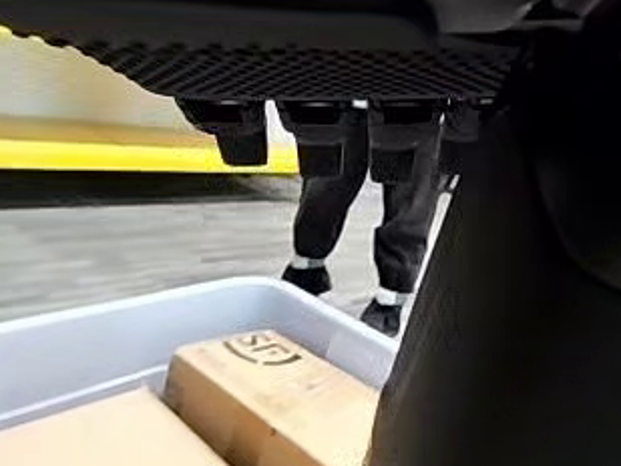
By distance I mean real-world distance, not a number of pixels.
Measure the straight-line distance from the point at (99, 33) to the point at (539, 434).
Approx. 62mm
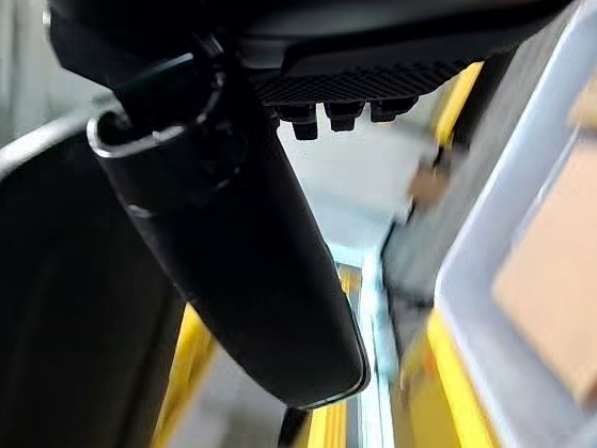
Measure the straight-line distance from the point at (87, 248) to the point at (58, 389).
Approx. 60mm
